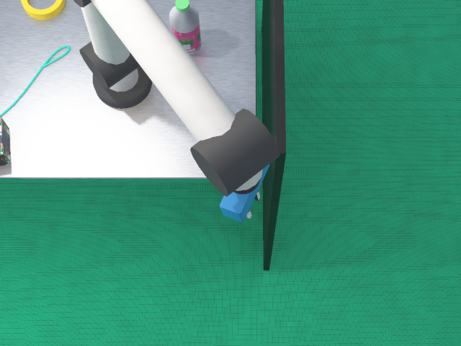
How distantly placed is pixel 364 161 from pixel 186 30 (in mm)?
1174

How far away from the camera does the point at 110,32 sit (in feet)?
5.209

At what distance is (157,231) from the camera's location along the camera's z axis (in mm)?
2743

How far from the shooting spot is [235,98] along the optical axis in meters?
1.897

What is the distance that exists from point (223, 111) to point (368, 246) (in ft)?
4.846

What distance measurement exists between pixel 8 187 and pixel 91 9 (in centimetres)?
144.9

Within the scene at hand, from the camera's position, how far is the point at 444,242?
2.716 m

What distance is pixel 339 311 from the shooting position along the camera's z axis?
264.4 cm

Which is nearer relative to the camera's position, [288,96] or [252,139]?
[252,139]

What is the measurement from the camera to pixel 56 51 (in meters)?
1.939

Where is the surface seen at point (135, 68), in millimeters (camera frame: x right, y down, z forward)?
(-209, -230, 1779)

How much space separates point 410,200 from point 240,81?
1084 mm

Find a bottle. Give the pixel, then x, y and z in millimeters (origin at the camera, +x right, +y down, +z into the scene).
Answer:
(186, 26), at (-99, -327, 1811)

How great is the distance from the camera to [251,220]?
2.750m

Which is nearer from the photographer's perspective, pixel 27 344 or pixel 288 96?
pixel 27 344

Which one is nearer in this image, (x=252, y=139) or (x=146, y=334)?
(x=252, y=139)

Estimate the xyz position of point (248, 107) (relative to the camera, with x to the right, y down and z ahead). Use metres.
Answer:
(0.041, -0.152, 1.889)

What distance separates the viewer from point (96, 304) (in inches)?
104.86
